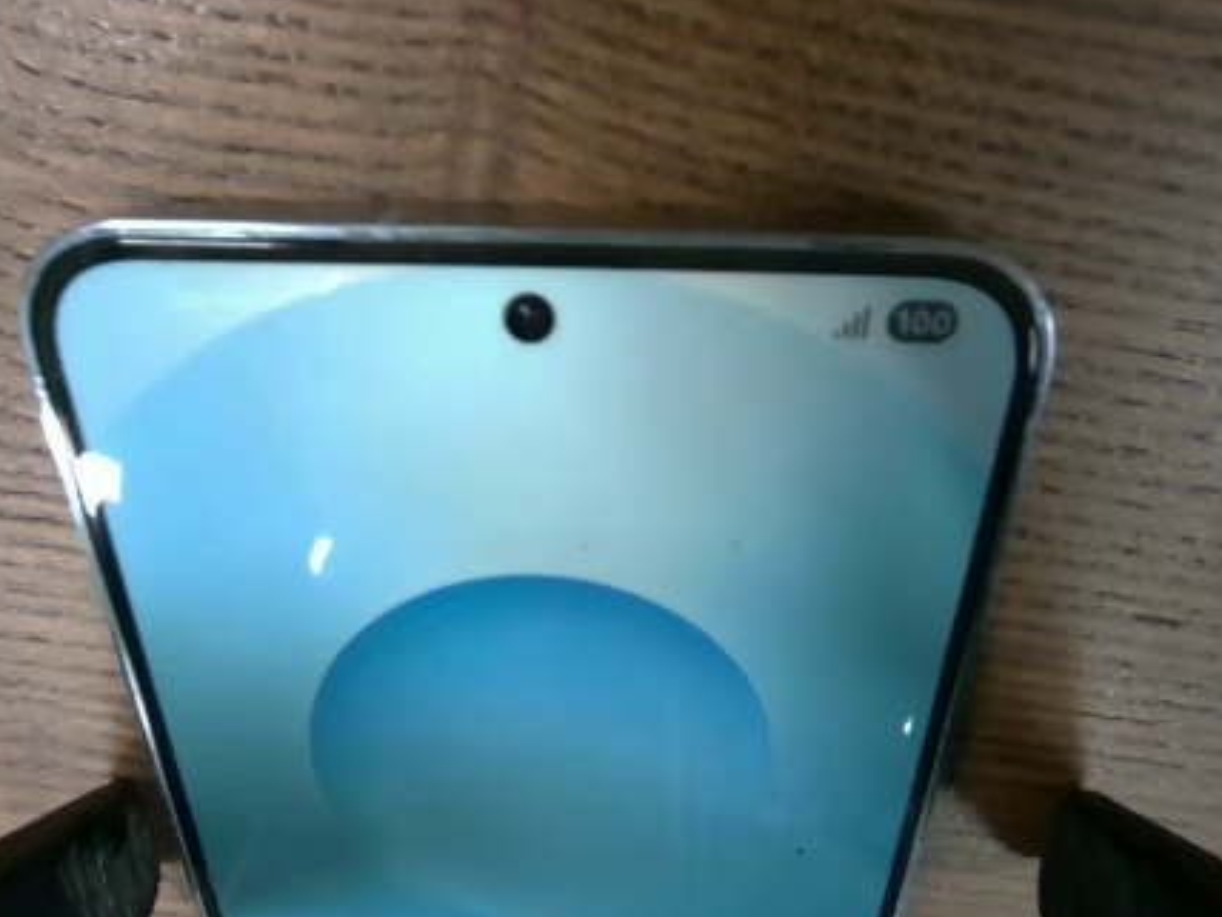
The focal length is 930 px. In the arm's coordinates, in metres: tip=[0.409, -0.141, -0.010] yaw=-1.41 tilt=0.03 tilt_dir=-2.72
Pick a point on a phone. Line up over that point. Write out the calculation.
Phone: at (543, 492)
Spot straight below the gripper: (603, 835)
Offset right in the image ≈ -0.005 m
Offset up in the image ≈ 0.042 m
Image right, in the arm's axes = (cos(yaw), sin(yaw)) = (cos(-1.41), sin(-1.41)) = (0.160, -0.987)
Image up, in the arm's axes = (-sin(yaw), cos(yaw)) = (0.987, 0.160)
Move = offset right · image right + offset up · image up = -0.005 · (0.160, -0.987) + 0.042 · (0.987, 0.160) = (0.041, 0.012) m
New position = tip + move = (0.409, -0.141) + (0.041, 0.012) = (0.450, -0.129) m
Length of the move = √(0.041² + 0.012²) = 0.043 m
Lined up before the move (within 0.02 m)? 0.043 ≥ 0.02, so no
